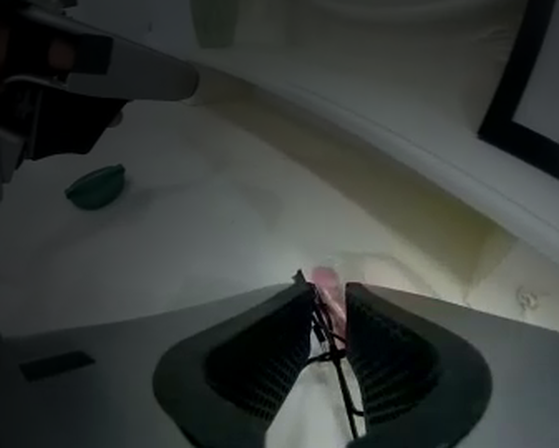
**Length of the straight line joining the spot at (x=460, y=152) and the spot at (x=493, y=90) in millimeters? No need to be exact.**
Approx. 101 millimetres.

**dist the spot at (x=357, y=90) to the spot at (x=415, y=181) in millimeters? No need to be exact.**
Approx. 115 millimetres.

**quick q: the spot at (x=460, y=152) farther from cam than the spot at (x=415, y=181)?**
No.

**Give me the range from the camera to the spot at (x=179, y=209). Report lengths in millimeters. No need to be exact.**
Approx. 204 millimetres.

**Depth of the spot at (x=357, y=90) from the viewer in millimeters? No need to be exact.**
Approx. 162 millimetres.

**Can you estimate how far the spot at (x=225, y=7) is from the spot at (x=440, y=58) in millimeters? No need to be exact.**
Approx. 222 millimetres.

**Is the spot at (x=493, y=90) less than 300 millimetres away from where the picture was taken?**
Yes.

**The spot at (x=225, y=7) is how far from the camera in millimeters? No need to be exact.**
Approx. 201 millimetres.

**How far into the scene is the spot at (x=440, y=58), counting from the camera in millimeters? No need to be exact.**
Approx. 149 millimetres.

